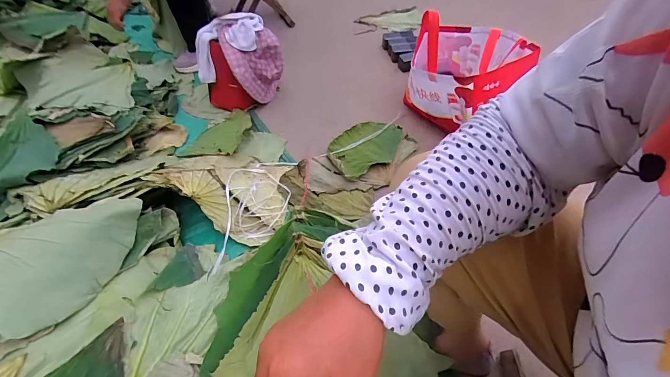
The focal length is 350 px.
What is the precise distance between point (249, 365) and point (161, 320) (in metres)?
0.24

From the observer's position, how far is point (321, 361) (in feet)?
0.71

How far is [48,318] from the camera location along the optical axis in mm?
626

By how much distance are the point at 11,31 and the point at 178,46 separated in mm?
859

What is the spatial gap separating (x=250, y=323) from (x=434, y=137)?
849 mm

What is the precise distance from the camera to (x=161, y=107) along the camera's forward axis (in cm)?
142.4

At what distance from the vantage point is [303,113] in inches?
59.09

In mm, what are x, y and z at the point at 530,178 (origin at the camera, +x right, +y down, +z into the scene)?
(168, -9, 297)

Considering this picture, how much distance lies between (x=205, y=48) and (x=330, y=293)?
1.31 meters

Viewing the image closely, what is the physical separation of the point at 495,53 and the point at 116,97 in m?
1.34

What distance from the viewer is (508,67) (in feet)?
2.98

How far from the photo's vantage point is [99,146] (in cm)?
111.7

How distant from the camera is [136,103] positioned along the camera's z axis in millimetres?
1346

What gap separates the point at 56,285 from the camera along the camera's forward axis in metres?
0.67

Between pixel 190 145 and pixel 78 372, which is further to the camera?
pixel 190 145

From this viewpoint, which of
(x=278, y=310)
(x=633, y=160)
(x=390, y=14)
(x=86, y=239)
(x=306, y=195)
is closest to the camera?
(x=633, y=160)

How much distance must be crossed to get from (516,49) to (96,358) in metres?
1.27

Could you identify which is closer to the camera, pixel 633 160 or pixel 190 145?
pixel 633 160

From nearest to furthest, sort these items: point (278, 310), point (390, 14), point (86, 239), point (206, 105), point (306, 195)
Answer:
point (278, 310)
point (86, 239)
point (306, 195)
point (206, 105)
point (390, 14)

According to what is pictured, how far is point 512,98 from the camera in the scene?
30.7cm

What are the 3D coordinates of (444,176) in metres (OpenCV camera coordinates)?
(0.093, -0.011, 0.295)

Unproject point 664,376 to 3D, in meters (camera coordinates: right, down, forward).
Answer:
(0.206, 0.118, 0.217)

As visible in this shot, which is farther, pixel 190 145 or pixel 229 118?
pixel 229 118
